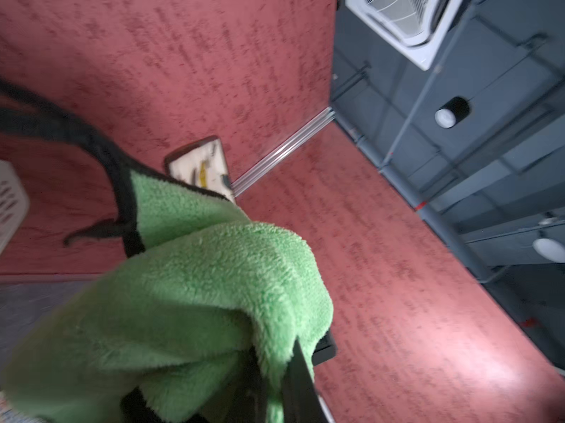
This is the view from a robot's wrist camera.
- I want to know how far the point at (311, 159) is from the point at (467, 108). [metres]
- 1.650 metres
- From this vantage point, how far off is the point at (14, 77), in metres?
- 0.295 metres
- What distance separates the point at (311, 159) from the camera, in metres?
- 0.864 metres
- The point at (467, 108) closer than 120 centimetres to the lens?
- No
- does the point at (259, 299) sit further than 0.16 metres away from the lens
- No
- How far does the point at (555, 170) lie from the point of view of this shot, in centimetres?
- 224.8 centimetres
